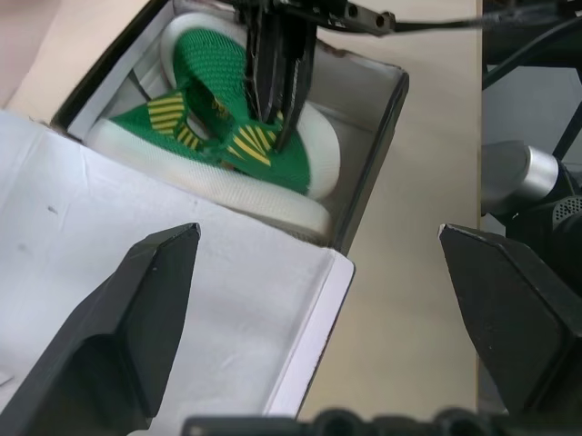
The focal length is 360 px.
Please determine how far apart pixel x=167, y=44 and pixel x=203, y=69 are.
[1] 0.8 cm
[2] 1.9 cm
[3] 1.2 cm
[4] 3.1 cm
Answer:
4
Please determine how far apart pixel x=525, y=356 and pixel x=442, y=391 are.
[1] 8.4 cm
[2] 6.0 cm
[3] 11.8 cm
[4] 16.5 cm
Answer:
4
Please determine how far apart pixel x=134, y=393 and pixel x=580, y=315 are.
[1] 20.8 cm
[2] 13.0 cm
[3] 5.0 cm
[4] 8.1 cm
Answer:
4
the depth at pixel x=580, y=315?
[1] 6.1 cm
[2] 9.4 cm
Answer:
1
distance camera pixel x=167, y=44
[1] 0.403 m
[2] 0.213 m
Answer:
2
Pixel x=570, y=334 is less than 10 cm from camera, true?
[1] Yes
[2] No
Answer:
1
